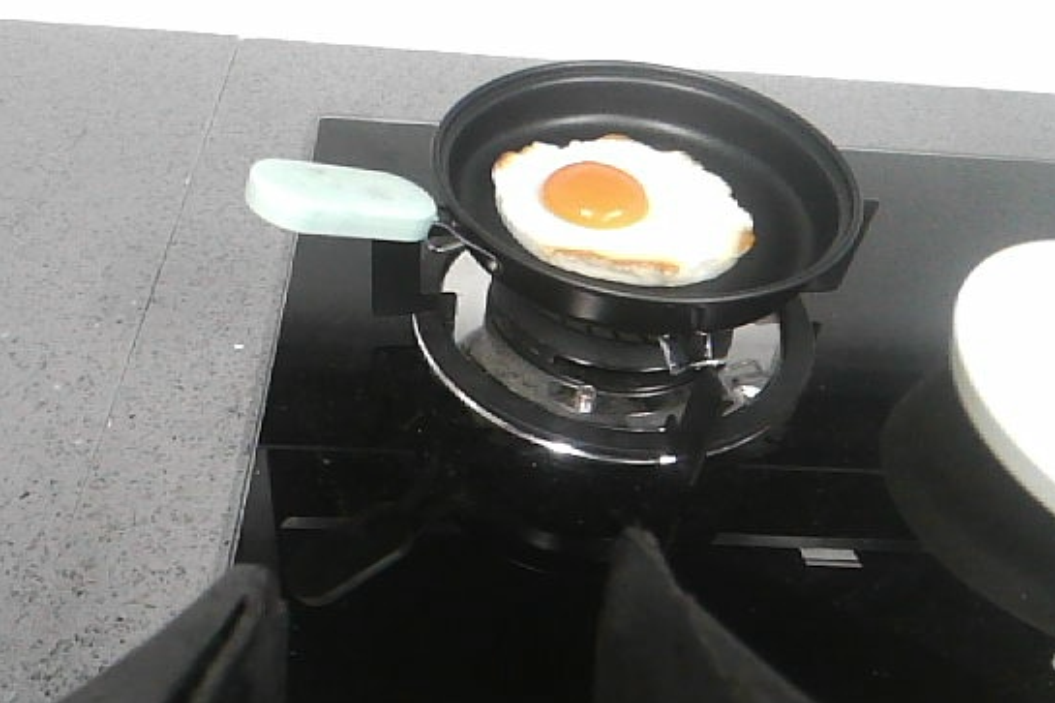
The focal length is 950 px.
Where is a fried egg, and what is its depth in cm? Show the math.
Position in the image: (618, 210)
Opposite edges: (497, 188), (751, 230)
Size in the image = √((751 - 497)² + (230 - 188)²) = 257 px
Physical size ≈ 10.1 cm
Depth = focal length × physical size / size in the image = 950 × 10.1 / 257 = 37.3 cm
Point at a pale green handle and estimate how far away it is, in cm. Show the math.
Position in the image: (326, 200)
Opposite edges: (246, 192), (437, 208)
Size in the image = √((437 - 246)² + (208 - 192)²) = 192 px
Physical size ≈ 6.4 cm
Depth = focal length × physical size / size in the image = 950 × 6.4 / 192 = 31.7 cm
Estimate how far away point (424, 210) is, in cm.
31.7
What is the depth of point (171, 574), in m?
0.332
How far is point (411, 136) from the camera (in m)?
0.546
